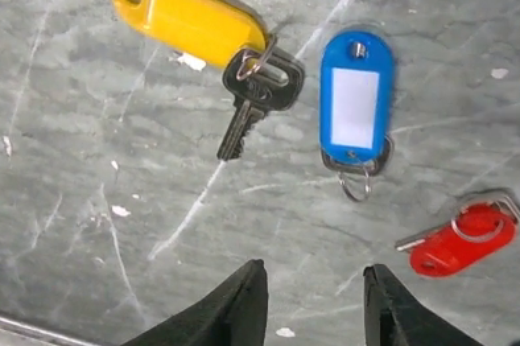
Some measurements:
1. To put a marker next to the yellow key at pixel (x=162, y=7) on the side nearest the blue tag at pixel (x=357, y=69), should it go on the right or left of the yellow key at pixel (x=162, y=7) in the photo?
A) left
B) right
B) right
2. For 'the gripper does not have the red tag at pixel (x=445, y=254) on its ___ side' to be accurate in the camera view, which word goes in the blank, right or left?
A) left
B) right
A) left
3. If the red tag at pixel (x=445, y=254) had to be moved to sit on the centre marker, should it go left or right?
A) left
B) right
A) left
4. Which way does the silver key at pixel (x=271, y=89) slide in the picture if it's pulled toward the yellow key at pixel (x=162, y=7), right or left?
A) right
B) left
B) left
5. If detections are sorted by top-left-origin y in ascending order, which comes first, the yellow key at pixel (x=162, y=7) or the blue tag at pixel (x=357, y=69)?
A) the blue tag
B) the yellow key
B) the yellow key
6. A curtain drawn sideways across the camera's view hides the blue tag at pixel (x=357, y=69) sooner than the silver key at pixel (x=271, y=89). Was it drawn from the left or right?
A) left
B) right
B) right
